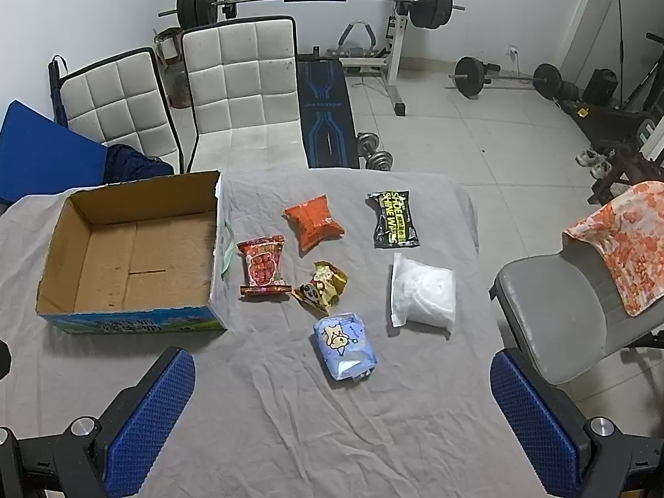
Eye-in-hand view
Along the camera's viewing axis, the orange towel is 76 cm out.
Between the white bag and the grey-clothed table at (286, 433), the one that lies farther from the camera is the white bag.
Width-wise, the light blue pack comes in at 7 cm.
